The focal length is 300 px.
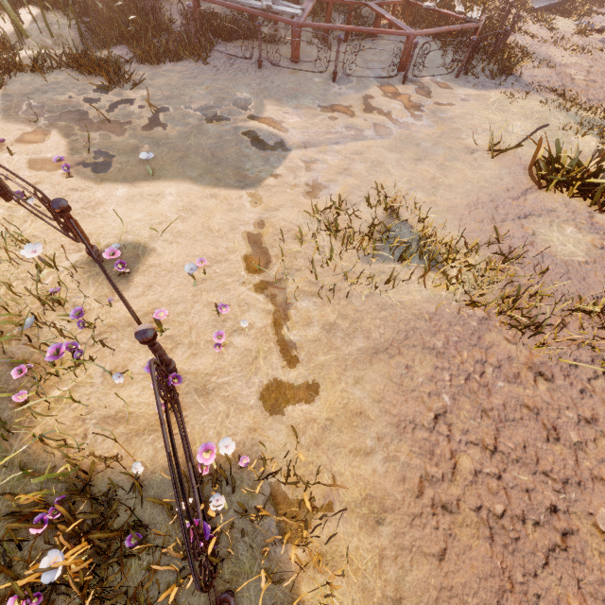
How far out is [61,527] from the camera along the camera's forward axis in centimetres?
224

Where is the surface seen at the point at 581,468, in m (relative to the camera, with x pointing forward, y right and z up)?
(3.10, 2.87, -1.70)

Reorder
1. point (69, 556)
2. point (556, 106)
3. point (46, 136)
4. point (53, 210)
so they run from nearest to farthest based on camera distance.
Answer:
point (69, 556) → point (53, 210) → point (46, 136) → point (556, 106)

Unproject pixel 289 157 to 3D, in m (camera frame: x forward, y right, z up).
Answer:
(5.89, -0.25, 2.83)

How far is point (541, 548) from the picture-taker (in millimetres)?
2697

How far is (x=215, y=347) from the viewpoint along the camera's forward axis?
329 centimetres

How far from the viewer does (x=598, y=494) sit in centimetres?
298

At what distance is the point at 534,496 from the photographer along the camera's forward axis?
2943 mm

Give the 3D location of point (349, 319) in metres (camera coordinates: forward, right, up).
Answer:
(3.94, 0.61, -0.22)

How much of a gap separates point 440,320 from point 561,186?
171 inches

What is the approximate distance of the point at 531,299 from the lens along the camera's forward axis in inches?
169

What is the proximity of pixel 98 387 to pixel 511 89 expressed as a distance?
11.8 meters

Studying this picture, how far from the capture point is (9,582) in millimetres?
2115

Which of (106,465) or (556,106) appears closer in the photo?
(106,465)

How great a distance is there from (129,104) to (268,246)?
5106 mm

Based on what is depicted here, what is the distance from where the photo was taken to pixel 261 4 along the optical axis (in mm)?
8188

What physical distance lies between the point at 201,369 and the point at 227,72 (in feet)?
26.5

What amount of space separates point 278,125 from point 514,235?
202 inches

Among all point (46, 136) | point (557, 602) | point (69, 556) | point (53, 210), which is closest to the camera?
point (69, 556)

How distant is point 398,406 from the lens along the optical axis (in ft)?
11.0

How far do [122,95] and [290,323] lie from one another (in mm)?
6759

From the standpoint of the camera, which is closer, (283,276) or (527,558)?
(527,558)

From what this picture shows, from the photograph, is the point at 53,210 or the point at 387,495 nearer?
the point at 387,495
